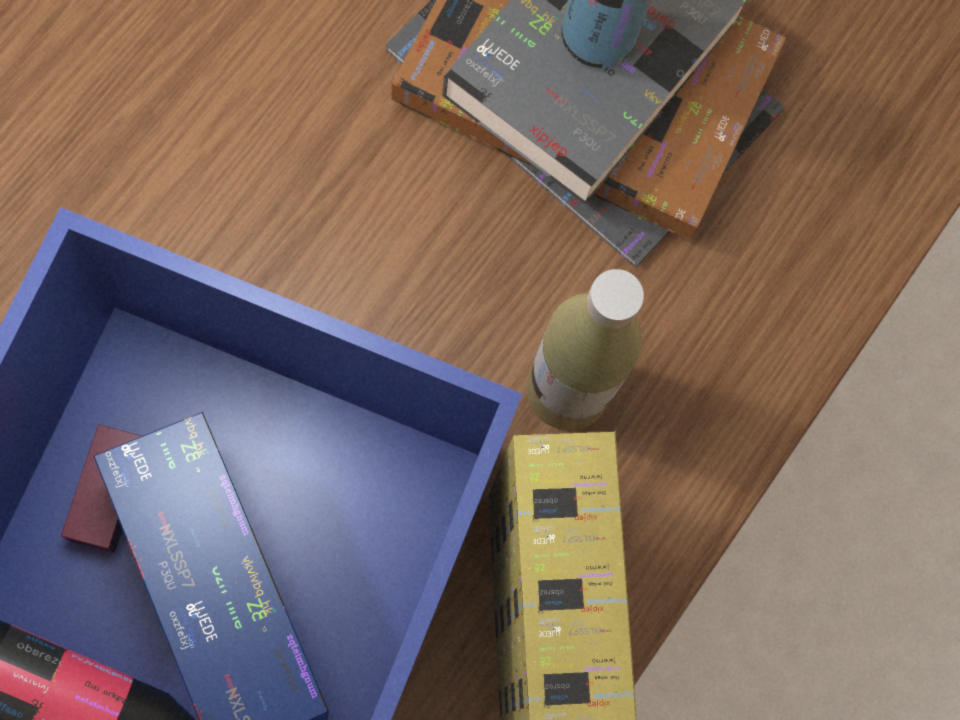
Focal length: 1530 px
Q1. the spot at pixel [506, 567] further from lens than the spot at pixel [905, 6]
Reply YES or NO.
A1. NO

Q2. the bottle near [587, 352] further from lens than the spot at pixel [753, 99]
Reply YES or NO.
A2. NO

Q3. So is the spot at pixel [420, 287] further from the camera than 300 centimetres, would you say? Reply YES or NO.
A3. NO

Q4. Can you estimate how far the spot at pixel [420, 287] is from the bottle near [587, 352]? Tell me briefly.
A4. Roughly 21.4 centimetres.

